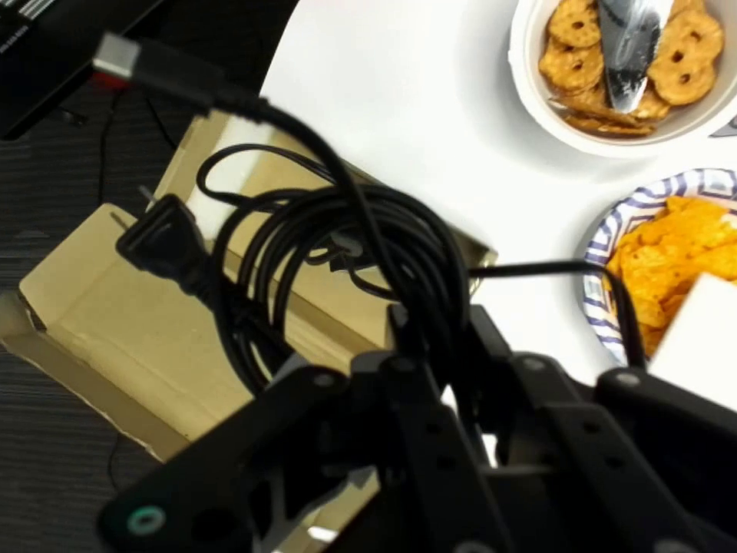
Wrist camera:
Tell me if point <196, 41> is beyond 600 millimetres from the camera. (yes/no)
Yes
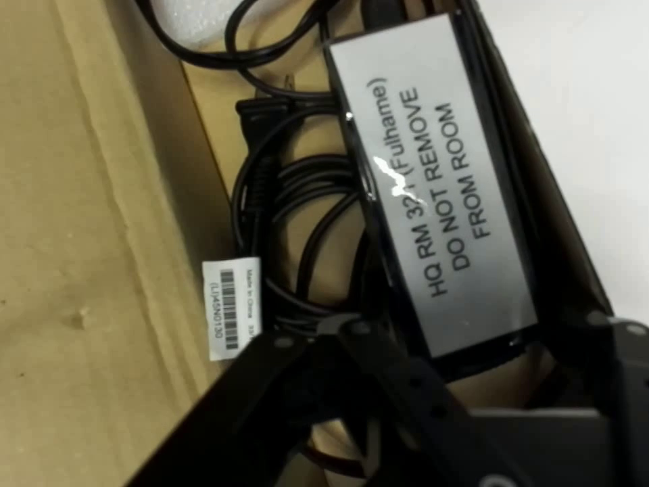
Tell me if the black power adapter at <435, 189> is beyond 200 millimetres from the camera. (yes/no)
No
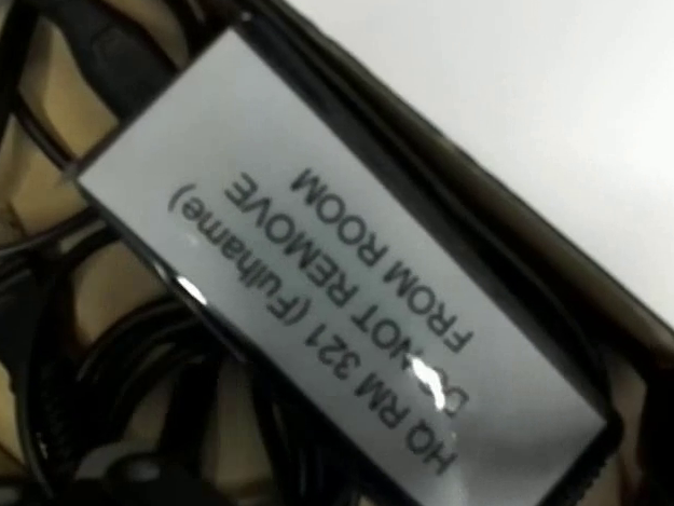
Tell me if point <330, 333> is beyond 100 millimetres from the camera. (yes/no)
Yes
